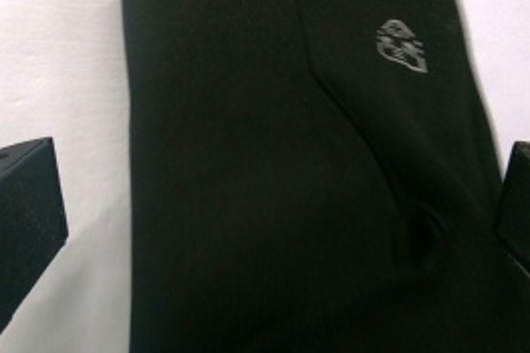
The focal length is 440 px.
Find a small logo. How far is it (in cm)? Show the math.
Location: (402, 45)
Endpoints: (381, 28), (425, 72)
Apparent size = sqrt((425 - 381)^2 + (72 - 28)^2) = 62 px
Real size: about 2.1 cm
Depth = focal length * real size / apparent size = 440 * 2.1 / 62 = 14.9 cm
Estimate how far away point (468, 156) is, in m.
0.130
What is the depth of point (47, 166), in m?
0.078
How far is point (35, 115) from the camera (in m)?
0.127
